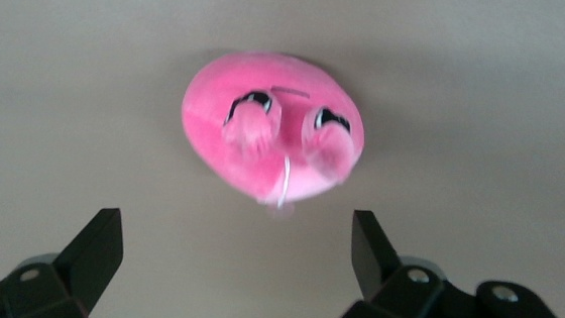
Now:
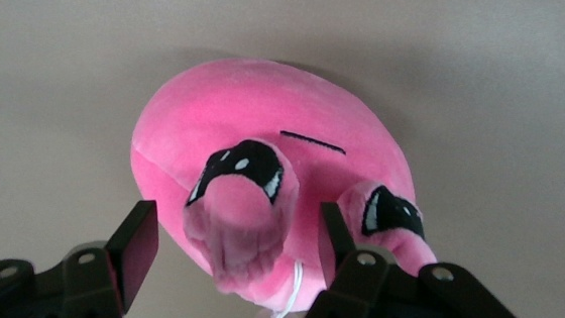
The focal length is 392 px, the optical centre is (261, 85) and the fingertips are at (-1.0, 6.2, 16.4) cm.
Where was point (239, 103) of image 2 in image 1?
[247, 75]
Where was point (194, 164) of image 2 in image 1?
[224, 109]
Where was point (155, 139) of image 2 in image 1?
[199, 101]
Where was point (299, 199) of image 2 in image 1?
[282, 119]
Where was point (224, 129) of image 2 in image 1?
[239, 89]
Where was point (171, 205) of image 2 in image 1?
[213, 136]
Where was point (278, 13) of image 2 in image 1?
[269, 21]
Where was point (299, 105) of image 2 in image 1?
[281, 73]
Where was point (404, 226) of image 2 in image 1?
[333, 119]
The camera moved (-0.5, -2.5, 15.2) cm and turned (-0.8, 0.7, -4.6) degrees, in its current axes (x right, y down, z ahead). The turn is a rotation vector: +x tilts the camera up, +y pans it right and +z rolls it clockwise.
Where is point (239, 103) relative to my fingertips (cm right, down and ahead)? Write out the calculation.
Same point in image 1: (247, 75)
Lens distortion: small
With the camera's turn undone = (247, 75) rotated by (0.8, -0.7, 4.6) degrees = (243, 68)
Disparity in y = 68 − 103 = -35 px
Pixels from centre = 68 − 85 = -17 px
Depth = (focal length × move down − pixels from centre × move ahead) ÷ disparity = (392 × (-2.5) − (-17) × 15.2) ÷ (-35) = (-980 − (-258.4)) ÷ (-35) = -721.6 ÷ (-35) = 20.6 cm
Right of the camera = (x − centre x) × depth ÷ focal length = (239 − 261) × 20.6 ÷ 392 = -1.2 cm
Down from the camera = (y − centre y) × depth ÷ focal length = (103 − 85) × 20.6 ÷ 392 = 0.9 cm
Offset = (right, down, depth) − fingertips = (-1.2, 0.9, 20.6) − (-1.0, 6.2, 16.4) = (-0.2, -5.3, 4.2) cm
Would the fingertips close on that exact spot? no
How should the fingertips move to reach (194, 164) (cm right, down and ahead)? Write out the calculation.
Same point in image 1: (224, 109)
Lens distortion: small
With the camera's turn undone = (224, 109) rotated by (0.8, -0.7, 4.6) degrees = (218, 100)
Disparity in y = 100 − 164 = -64 px
Pixels from centre = 100 − 85 = 15 px
Depth = (focal length × move down − pixels from centre × move ahead) ÷ disparity = (392 × (-2.5) − 15 × 15.2) ÷ (-64) = (-980 − 228) ÷ (-64) = -1208 ÷ (-64) = 18.9 cm
Right of the camera = (x − centre x) × depth ÷ focal length = (194 − 261) × 18.9 ÷ 392 = -3.2 cm
Down from the camera = (y − centre y) × depth ÷ focal length = (164 − 85) × 18.9 ÷ 392 = 3.8 cm
Offset = (right, down, depth) − fingertips = (-3.2, 3.8, 18.9) − (-1.0, 6.2, 16.4) = (-2.2, -2.4, 2.5) cm
Would the fingertips close on that exact spot? no
